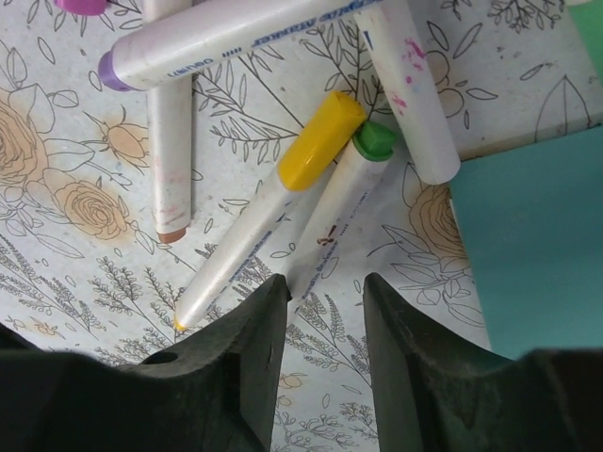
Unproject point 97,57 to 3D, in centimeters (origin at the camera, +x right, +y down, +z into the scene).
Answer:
(-6.1, -5.0, 12.5)

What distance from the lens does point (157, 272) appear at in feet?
0.58

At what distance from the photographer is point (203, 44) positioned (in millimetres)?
93

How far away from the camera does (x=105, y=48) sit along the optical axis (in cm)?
12.3

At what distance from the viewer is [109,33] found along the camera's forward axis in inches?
4.72

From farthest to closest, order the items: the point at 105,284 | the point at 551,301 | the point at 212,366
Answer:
the point at 105,284 > the point at 551,301 > the point at 212,366

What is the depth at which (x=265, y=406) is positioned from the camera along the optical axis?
0.10 meters

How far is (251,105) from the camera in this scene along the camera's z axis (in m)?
0.12

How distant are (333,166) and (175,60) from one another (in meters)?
0.05

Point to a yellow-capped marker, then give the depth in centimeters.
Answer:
[319,139], 11.5 centimeters

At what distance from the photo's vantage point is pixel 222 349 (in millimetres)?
78

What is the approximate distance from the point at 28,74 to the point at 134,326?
0.12 m

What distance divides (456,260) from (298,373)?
10.1cm

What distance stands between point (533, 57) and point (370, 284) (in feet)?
0.25

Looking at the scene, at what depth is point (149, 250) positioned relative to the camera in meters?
0.17

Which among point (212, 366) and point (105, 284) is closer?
point (212, 366)

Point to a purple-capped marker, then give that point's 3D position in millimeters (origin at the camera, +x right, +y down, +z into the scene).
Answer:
(235, 33), at (-14, -42, 90)

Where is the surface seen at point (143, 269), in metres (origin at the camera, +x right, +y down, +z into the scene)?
(-0.067, 0.019, 0.177)

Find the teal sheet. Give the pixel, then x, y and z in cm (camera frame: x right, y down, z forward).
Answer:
(602, 217), at (9.0, -0.3, 11.6)

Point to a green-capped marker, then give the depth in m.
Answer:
(338, 202), 0.124 m
